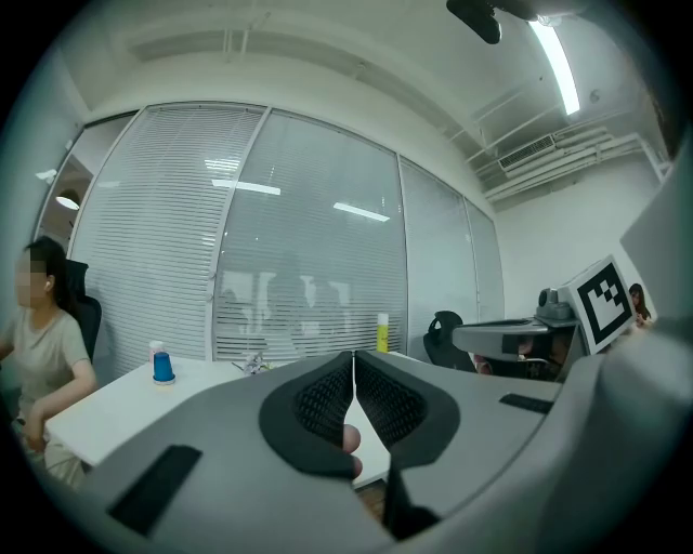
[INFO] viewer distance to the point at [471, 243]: 158.7 cm
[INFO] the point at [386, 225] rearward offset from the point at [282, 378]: 95.2 cm
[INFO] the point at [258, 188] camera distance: 71.0 cm
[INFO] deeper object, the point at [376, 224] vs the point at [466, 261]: the point at [466, 261]
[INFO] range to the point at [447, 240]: 134.6 cm
